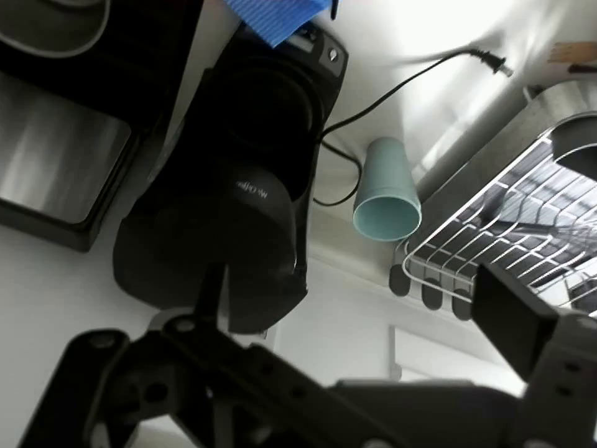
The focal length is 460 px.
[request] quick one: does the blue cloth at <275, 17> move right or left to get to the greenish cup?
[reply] Right
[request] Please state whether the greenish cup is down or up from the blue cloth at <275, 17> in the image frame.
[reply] Down
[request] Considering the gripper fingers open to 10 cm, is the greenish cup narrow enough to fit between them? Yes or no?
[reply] Yes
